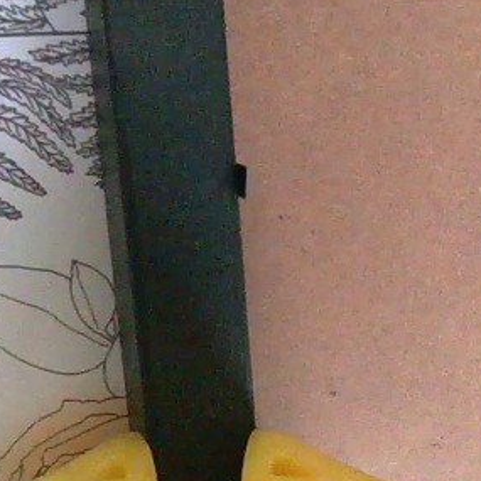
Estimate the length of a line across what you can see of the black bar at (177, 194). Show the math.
Real span ≈ 1.7 cm
Opposite edges: (108, 202), (234, 189)
Span in pixels = √((234 - 108)² + (202 - 189)²) = 127 px
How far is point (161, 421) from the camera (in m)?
0.09
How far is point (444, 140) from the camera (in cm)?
11.1
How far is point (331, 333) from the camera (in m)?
0.11
